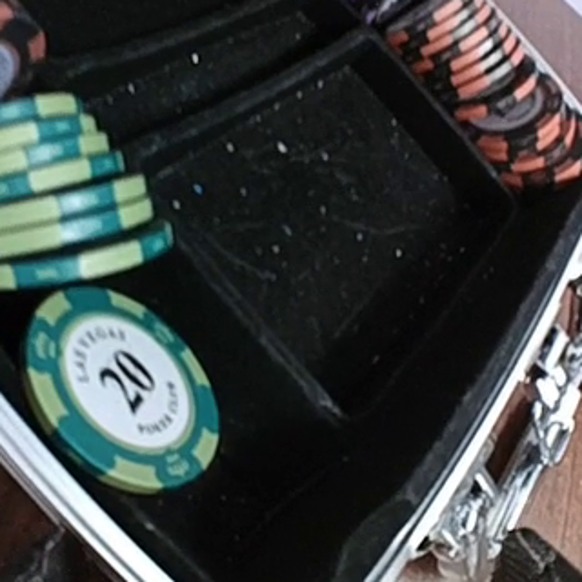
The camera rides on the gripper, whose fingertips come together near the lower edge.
Query: How far would the fingers have to move in a straight line to touch the case (mm)? Leave out the unit.
Result: 61
